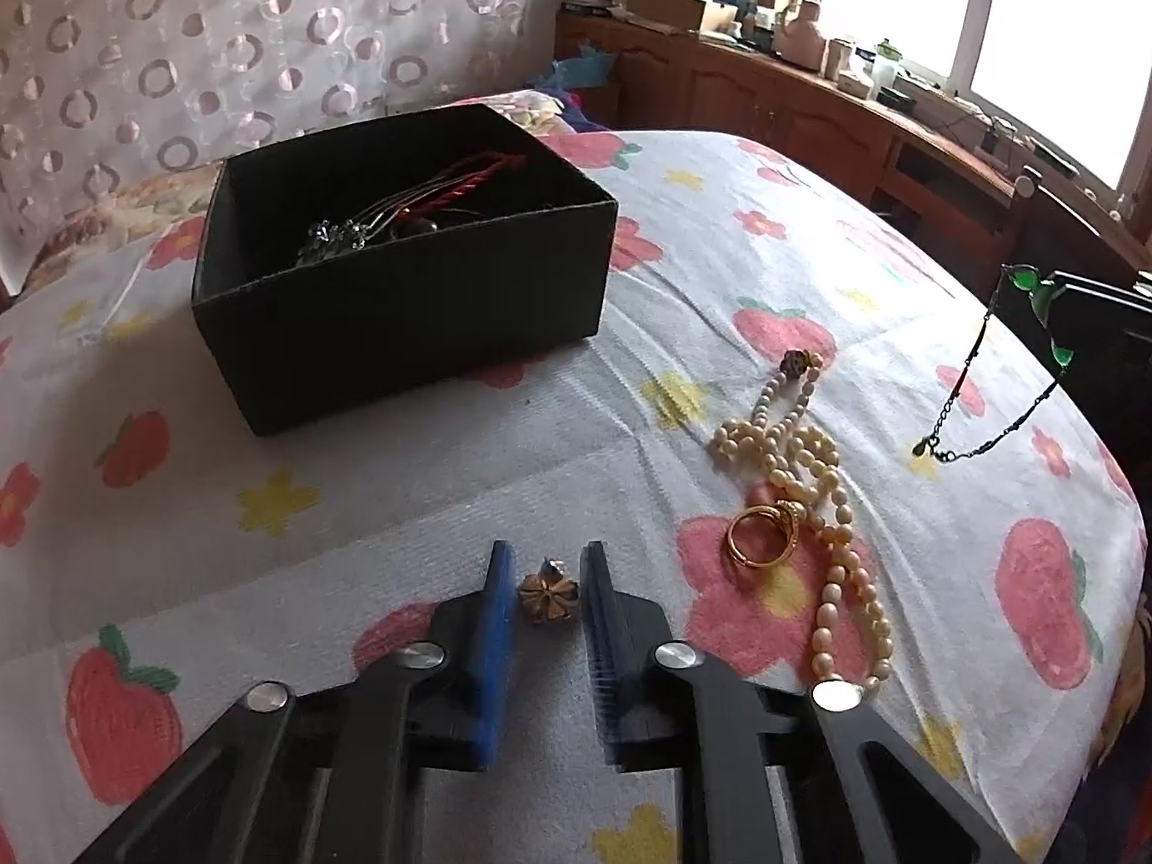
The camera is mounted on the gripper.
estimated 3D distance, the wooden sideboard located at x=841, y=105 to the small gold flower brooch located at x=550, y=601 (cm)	141
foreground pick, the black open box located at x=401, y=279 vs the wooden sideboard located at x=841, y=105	black open box
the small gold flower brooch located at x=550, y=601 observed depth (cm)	12
